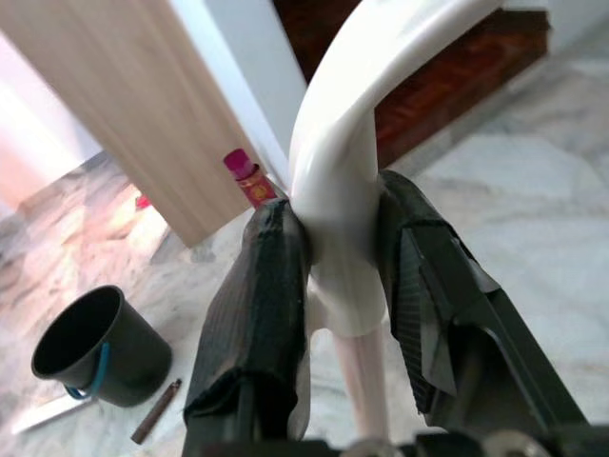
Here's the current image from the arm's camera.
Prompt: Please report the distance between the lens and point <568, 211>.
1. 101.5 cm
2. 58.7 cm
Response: 1.

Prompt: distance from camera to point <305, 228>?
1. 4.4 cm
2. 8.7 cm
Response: 2.

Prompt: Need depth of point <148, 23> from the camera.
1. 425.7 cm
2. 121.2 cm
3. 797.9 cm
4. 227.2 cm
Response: 2.

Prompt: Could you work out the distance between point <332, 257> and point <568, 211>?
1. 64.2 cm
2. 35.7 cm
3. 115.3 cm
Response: 3.

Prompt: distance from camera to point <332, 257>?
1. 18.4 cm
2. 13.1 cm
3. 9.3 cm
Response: 3.

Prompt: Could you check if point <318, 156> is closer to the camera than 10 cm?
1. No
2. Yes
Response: 2.

